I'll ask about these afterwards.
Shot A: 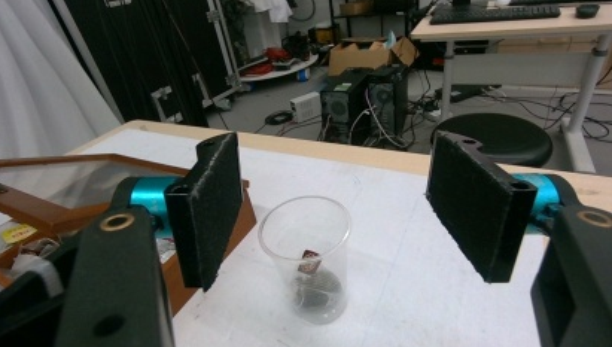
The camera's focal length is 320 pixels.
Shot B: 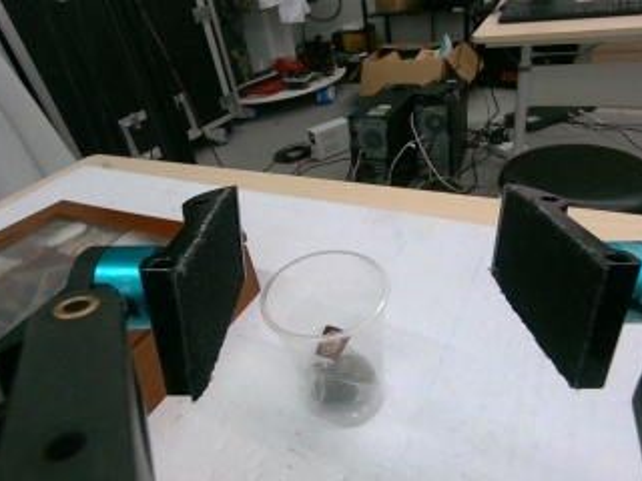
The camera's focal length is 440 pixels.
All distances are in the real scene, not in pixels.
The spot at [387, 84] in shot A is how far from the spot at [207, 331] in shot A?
1615 millimetres

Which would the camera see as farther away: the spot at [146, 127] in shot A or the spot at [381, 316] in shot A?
The spot at [146, 127] in shot A

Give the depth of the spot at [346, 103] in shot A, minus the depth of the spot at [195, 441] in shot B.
1372 millimetres

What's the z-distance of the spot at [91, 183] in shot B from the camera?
674 millimetres

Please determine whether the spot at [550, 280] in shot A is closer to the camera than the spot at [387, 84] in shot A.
Yes

